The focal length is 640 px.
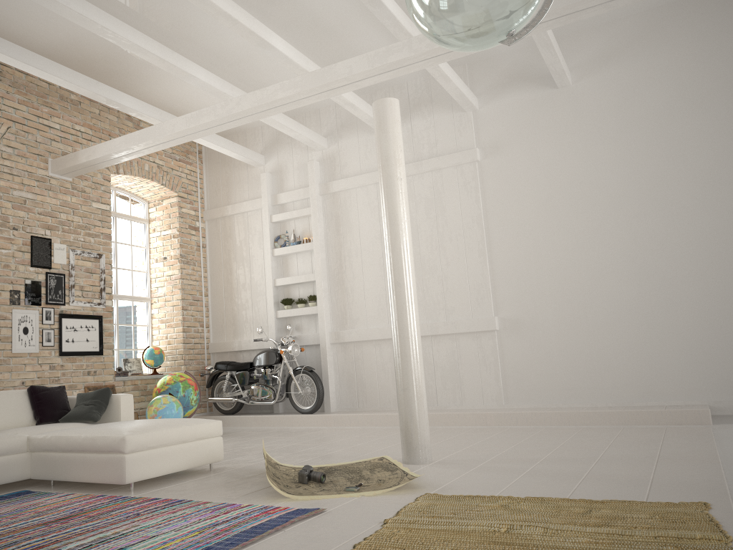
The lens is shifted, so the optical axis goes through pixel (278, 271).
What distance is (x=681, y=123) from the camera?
7.27m

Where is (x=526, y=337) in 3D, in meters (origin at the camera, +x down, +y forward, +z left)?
(0.82, 7.94, -3.09)

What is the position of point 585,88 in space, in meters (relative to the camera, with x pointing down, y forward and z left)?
(-2.26, 7.86, -3.78)

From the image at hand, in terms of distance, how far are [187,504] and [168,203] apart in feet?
23.0

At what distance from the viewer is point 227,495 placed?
4271mm

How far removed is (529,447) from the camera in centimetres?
567

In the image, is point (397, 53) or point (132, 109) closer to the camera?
point (397, 53)

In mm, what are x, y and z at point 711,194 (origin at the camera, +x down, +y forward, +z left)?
(-854, 7052, -4780)

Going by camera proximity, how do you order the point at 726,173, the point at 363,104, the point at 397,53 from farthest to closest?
1. the point at 363,104
2. the point at 726,173
3. the point at 397,53

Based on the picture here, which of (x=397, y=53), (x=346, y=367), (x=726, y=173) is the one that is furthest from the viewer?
(x=346, y=367)

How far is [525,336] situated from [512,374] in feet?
1.66

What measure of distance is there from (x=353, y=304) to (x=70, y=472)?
17.3 ft

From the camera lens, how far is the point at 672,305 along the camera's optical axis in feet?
23.4

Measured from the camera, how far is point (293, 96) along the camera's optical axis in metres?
6.36

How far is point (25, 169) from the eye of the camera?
26.0ft

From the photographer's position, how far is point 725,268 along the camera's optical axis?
6917 mm

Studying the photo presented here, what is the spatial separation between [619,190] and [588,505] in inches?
208

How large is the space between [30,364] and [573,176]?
6.98 metres

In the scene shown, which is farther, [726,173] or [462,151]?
[462,151]

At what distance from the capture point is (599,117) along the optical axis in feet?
25.4

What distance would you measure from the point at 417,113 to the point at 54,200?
5.09 m

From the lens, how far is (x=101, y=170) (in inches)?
355
